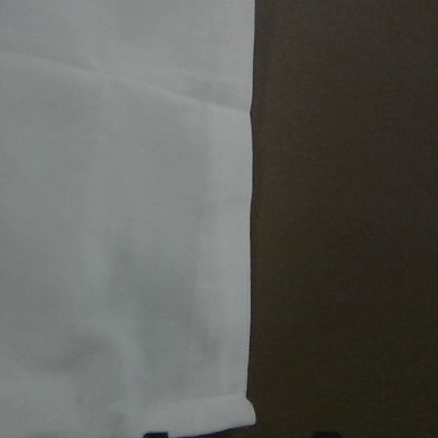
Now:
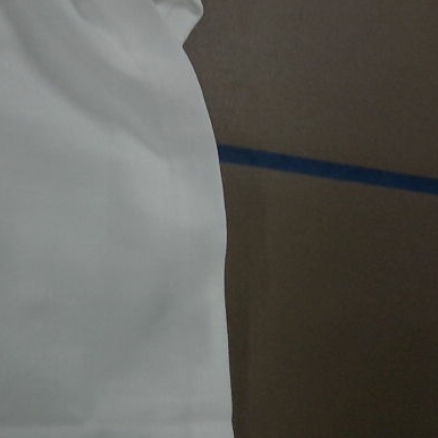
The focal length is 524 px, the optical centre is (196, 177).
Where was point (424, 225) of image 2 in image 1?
out of view
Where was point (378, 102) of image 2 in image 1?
out of view
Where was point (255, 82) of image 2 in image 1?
out of view
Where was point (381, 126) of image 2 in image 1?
out of view
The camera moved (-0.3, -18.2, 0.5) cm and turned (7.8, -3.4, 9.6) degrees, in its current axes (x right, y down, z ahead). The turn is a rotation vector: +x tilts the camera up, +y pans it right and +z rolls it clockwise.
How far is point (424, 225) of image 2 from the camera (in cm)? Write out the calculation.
Match in image 1: out of view, so can't triangulate
Depth ≈ 30.4 cm
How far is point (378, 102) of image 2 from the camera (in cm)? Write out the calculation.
Match in image 1: out of view, so can't triangulate
Depth ≈ 32.8 cm
